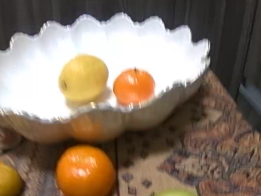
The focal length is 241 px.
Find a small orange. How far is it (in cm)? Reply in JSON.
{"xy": [133, 86], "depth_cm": 25.3}
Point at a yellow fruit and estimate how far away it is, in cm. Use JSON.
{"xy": [83, 78], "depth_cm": 24.0}
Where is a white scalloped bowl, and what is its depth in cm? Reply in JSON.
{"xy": [22, 116], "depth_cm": 15.5}
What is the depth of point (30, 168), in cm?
20.2
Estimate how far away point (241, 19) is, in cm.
42.8
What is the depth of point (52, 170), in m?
0.201
